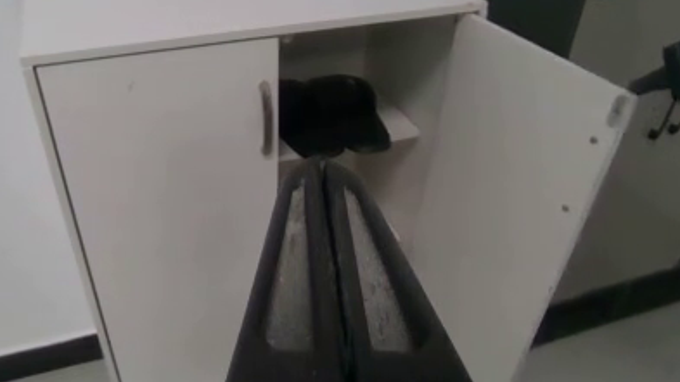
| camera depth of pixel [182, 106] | 26.6 inches |
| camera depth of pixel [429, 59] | 35.8 inches |
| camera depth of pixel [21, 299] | 44.2 inches |
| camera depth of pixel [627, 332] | 59.7 inches |
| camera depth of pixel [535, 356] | 55.9 inches |
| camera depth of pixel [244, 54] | 26.6 inches |
